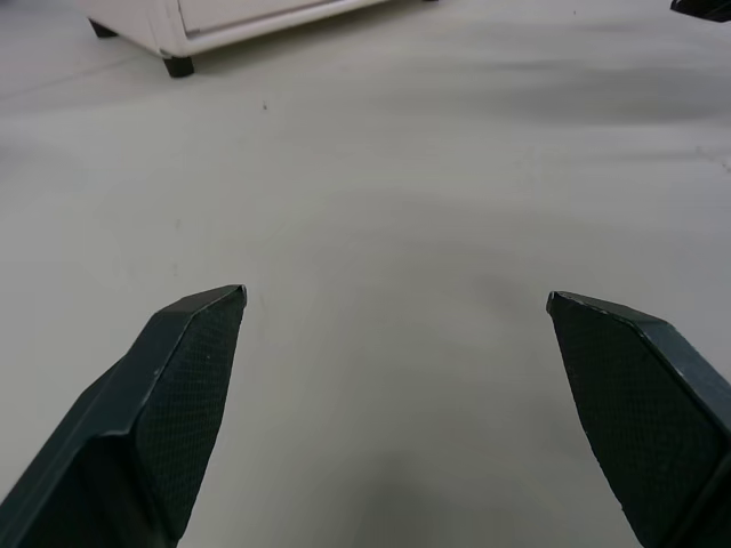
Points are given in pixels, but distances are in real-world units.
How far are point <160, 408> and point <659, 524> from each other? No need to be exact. 3 inches.
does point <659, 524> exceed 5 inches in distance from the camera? Nope.
